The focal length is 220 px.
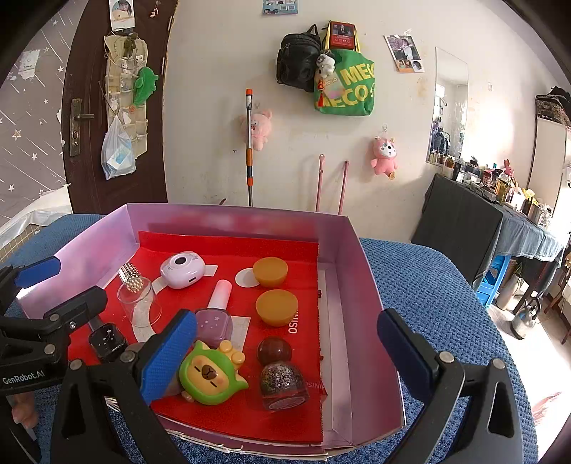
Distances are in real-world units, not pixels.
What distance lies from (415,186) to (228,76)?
137.2cm

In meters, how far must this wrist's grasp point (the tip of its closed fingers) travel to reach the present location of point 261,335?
0.070

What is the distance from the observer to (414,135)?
106.5cm

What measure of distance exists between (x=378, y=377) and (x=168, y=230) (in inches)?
11.50

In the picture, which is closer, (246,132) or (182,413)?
(182,413)

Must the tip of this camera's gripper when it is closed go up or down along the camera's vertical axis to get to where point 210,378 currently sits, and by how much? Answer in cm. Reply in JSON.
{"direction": "down", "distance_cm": 4.5}

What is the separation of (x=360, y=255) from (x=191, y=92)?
1.451m

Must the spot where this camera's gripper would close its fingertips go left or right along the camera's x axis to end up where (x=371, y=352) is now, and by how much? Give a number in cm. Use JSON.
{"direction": "right", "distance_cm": 5.3}

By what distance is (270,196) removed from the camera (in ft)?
4.470

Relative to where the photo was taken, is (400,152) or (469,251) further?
(400,152)

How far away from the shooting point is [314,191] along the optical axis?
131.9 cm

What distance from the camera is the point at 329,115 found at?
107.2 centimetres

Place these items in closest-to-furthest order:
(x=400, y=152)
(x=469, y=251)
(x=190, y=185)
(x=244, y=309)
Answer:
(x=244, y=309) < (x=469, y=251) < (x=400, y=152) < (x=190, y=185)

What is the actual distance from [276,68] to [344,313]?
4.191 feet

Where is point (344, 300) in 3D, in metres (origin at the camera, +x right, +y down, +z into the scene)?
(0.058, 0.053, 0.209)

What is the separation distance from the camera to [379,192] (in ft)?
4.204

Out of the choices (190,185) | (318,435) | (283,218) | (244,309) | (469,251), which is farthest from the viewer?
(190,185)

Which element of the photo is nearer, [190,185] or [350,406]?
[350,406]

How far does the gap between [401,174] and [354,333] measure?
4.441 feet

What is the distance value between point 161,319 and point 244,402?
11.6cm

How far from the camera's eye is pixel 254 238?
264 mm

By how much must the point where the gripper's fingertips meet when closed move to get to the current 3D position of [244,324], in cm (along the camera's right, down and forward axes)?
(-3.9, 3.4, 6.2)

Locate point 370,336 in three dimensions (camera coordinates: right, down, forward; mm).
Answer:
(56, 58, 128)

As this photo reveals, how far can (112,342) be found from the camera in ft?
0.413

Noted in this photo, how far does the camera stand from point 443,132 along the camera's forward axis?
1.020 m

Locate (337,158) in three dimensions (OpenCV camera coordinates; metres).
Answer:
(0.304, -0.531, 1.199)

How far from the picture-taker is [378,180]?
1243 millimetres
